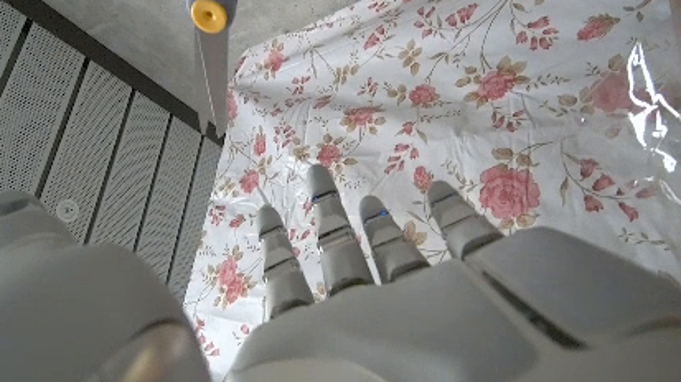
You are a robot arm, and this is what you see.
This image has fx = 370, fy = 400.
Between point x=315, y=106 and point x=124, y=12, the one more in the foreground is point x=315, y=106.
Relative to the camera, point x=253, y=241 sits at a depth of 31.0 inches.
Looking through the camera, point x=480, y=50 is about 28.4 inches away.
